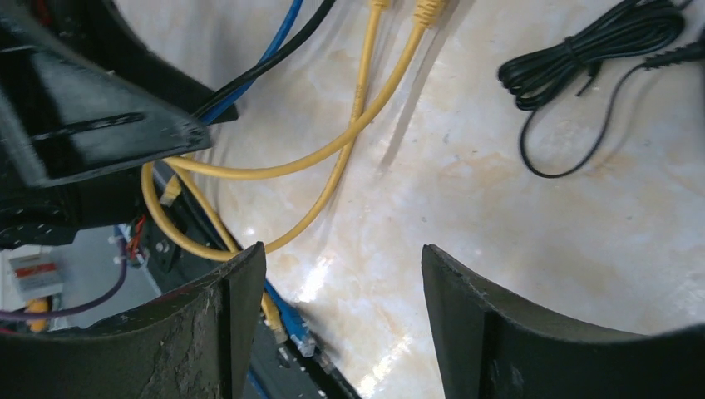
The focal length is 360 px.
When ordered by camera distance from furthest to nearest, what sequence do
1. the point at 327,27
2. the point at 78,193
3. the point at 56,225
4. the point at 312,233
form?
the point at 78,193
the point at 56,225
the point at 312,233
the point at 327,27

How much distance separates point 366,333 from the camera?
24.0 centimetres

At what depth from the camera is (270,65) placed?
22.9 cm

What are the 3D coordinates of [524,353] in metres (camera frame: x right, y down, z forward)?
(0.031, 0.027, 0.064)

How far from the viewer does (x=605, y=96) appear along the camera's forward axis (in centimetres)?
14.7

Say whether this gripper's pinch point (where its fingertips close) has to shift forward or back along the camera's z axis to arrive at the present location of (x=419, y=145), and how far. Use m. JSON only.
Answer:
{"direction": "forward", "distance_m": 0.051}

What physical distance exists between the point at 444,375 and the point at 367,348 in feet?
0.443

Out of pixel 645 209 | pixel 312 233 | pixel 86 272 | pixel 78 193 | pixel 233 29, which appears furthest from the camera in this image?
pixel 86 272

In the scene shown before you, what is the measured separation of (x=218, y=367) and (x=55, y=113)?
6.40 inches

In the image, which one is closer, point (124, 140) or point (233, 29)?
point (124, 140)

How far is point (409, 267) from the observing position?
21.3 centimetres

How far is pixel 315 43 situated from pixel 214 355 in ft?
0.664

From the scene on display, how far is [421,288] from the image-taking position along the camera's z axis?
0.210 m

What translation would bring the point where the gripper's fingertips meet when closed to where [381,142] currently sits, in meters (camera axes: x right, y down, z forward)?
(0.021, -0.056, 0.065)

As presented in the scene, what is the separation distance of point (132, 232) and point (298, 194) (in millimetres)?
291

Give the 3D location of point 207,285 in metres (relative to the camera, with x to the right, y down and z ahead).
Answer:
(-0.039, 0.023, 0.097)

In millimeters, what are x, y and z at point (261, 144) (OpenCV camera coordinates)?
(-71, -45, 279)

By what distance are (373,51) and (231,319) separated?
0.168 m

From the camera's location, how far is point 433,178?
19.7 cm

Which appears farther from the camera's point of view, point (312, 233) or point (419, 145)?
point (312, 233)

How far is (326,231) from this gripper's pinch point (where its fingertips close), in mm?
102

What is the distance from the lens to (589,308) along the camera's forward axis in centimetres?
15.9

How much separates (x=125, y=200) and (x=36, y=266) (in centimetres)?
44.5

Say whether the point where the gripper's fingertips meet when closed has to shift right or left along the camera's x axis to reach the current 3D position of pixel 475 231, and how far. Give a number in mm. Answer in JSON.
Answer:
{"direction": "right", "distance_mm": 68}

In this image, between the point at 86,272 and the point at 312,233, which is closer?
the point at 312,233

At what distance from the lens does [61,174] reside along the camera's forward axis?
180 mm

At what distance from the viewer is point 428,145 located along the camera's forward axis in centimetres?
19.6
